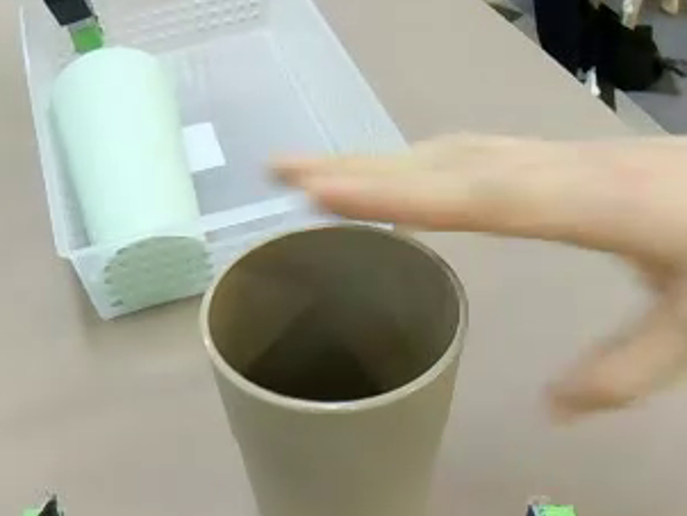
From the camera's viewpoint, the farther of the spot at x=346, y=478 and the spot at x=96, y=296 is the spot at x=96, y=296.
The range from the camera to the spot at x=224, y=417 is 431 millimeters.
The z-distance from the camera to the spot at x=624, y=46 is 2325 millimeters.
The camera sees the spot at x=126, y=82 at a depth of 502 millimeters.
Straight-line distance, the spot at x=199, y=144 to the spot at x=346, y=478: 417 millimeters.
